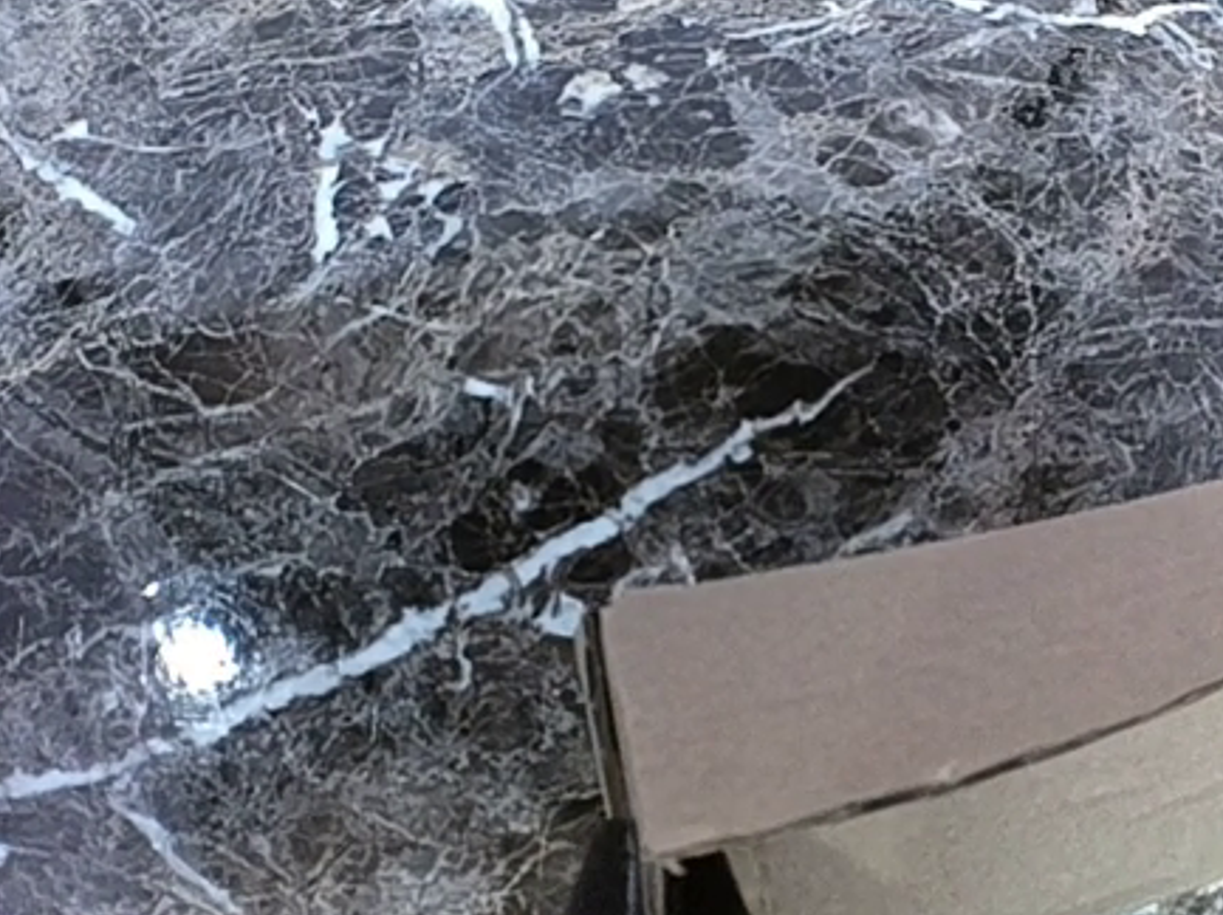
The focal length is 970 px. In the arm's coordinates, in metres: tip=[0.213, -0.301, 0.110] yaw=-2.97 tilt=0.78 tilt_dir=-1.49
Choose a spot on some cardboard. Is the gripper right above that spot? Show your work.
Cardboard: pixel (981, 744)
Where the gripper would land: (669, 859)
Offset right in the image: about 0.028 m
Offset up in the image: about 0.011 m
Image right, in the arm's axes = (cos(yaw), sin(yaw)) = (cos(-2.97), sin(-2.97)) = (-0.985, -0.171)
Image up, in the arm's axes = (-sin(yaw), cos(yaw)) = (0.171, -0.985)
Move = offset right * image right + offset up * image up = 0.028 * (-0.985, -0.171) + 0.011 * (0.171, -0.985) = (-0.026, -0.016) m
New position = tip + move = (0.213, -0.301) + (-0.026, -0.016) = (0.187, -0.317) m
Distance to move = sqrt((-0.026)^2 + (-0.016)^2) = 0.031 m
Lined up (within 0.02 m)? 0.031 >= 0.02, so no
